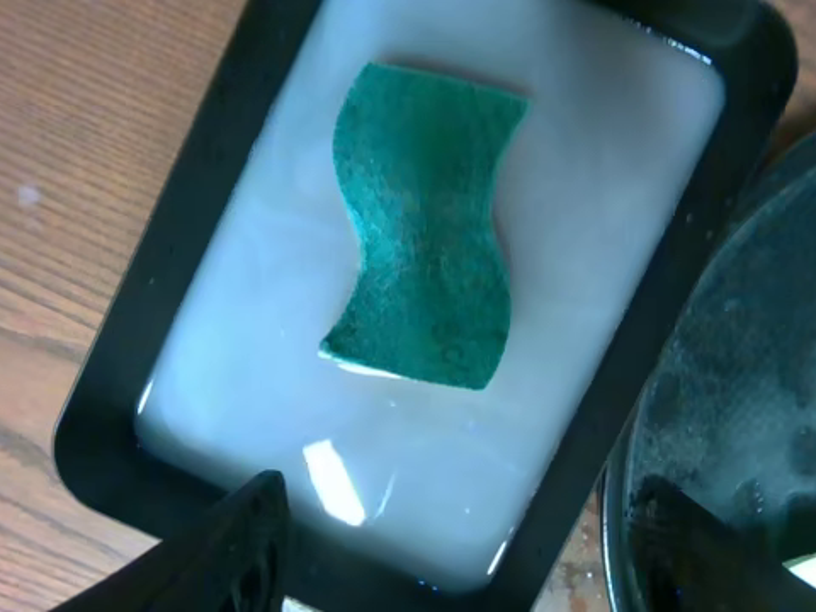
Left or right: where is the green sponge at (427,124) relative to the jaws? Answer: Left.
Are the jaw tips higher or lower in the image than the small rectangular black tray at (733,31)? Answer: Lower.
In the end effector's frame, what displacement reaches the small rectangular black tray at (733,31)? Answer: 10.4 cm to the right; 7.5 cm up; 16.2 cm forward.
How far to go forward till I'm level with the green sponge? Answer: 13.9 cm.
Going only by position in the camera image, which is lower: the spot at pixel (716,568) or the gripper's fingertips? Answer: The spot at pixel (716,568).
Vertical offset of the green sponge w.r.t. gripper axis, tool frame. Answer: 4.3 cm up.
